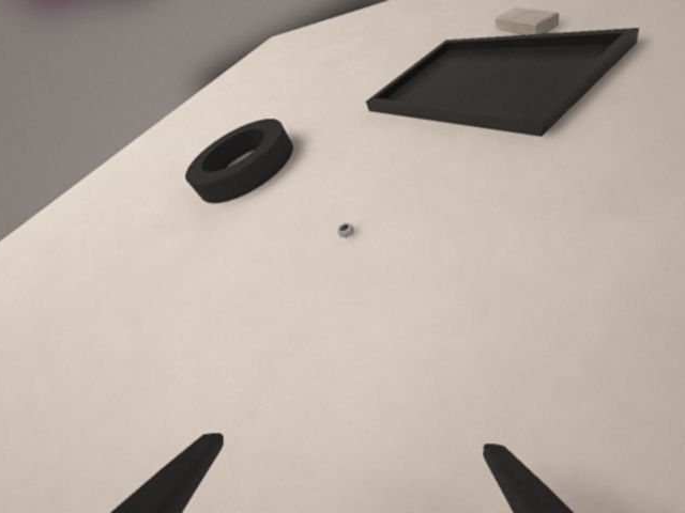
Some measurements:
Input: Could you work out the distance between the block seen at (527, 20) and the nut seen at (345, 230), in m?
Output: Approximately 0.29 meters
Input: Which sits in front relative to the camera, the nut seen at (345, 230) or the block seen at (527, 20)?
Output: The nut
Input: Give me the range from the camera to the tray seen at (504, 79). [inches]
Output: Approximately 12 inches
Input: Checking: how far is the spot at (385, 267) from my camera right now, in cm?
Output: Approximately 21 centimeters
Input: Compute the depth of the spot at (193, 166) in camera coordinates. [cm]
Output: Approximately 38 centimeters
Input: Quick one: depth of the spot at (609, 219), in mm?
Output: Approximately 169 millimeters
